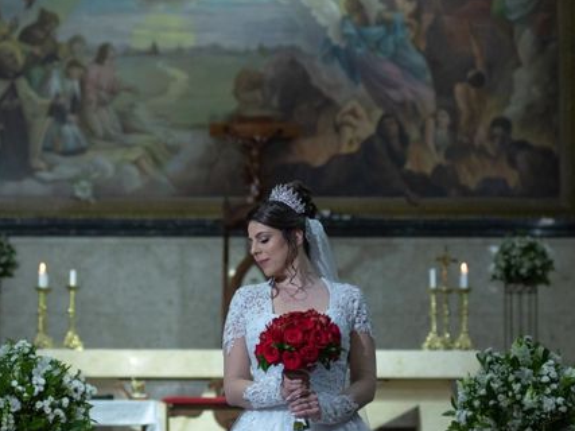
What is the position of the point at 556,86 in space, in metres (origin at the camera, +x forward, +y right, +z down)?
(19.69, 2.91, -1.39)

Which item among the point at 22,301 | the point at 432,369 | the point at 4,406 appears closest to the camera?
the point at 4,406

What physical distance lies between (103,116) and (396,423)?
4566 millimetres

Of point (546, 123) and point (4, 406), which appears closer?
point (4, 406)

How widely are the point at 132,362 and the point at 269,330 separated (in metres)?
8.96

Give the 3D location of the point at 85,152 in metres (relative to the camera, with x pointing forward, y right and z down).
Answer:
(19.38, -2.15, -0.67)

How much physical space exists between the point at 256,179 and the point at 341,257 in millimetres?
1439

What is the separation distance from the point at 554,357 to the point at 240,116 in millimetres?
10184

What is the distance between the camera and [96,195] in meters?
19.3

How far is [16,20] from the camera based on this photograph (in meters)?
19.5

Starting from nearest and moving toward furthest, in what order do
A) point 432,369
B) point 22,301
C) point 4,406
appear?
point 4,406 → point 432,369 → point 22,301

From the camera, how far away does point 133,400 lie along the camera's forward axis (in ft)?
47.9

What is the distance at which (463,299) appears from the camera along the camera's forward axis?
17078 millimetres

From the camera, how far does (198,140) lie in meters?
19.4

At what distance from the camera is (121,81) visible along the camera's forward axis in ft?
63.9

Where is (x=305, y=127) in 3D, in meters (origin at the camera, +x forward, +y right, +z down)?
(19.37, 0.19, -0.94)

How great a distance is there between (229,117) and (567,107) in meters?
3.65

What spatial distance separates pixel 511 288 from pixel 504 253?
149 centimetres

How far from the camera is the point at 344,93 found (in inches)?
767

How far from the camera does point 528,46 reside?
64.7 feet

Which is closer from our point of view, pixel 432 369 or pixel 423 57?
pixel 432 369

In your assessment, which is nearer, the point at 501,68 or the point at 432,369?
the point at 432,369

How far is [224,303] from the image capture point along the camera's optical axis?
1712 centimetres
